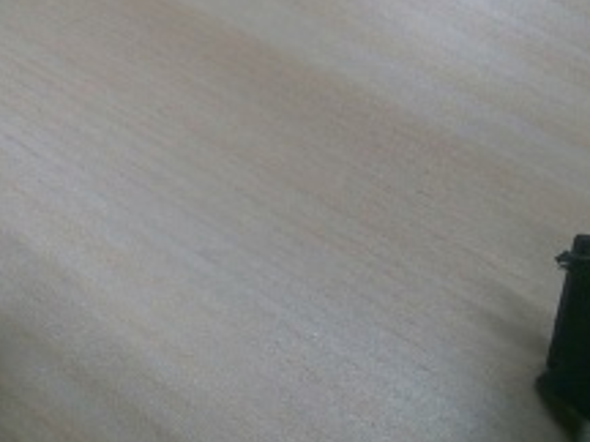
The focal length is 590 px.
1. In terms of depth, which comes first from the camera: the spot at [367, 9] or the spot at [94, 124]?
spot at [94, 124]
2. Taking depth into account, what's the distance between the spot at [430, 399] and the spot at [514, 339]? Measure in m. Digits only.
0.02
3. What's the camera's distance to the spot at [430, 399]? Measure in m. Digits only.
0.10
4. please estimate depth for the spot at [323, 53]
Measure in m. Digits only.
0.13
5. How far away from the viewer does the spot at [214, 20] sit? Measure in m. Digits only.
0.13
